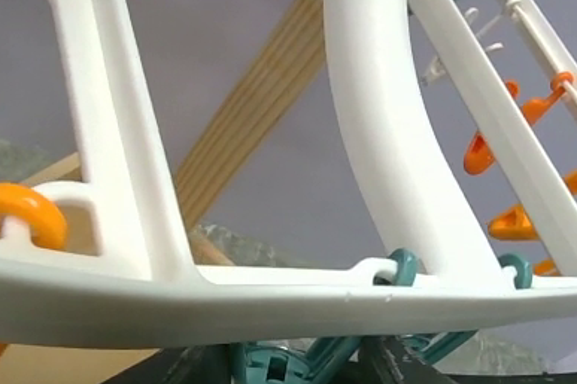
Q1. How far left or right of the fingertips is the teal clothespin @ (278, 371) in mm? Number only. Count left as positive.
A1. 5

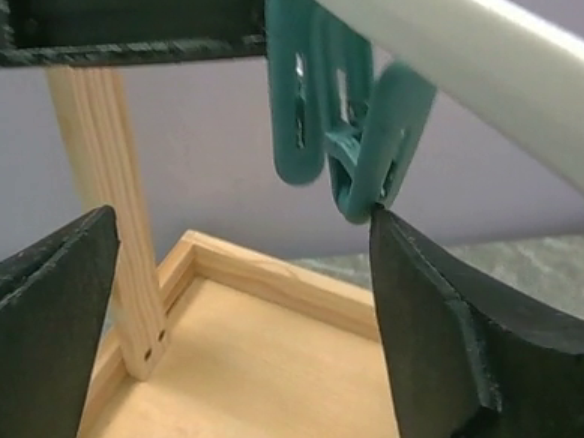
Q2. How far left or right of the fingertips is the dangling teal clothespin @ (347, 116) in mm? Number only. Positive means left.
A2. -26

